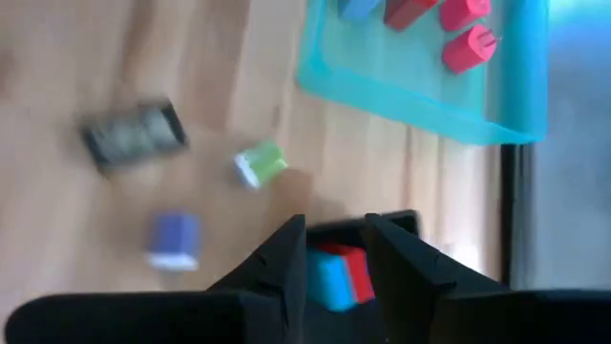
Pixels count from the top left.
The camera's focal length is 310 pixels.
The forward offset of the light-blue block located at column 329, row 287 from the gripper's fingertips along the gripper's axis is 2.8 inches.
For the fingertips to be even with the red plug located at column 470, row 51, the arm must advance 10.2 inches.
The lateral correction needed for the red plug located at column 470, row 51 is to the right.
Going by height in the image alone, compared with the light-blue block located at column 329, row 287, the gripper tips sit higher.
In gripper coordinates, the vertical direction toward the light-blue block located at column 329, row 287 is down.
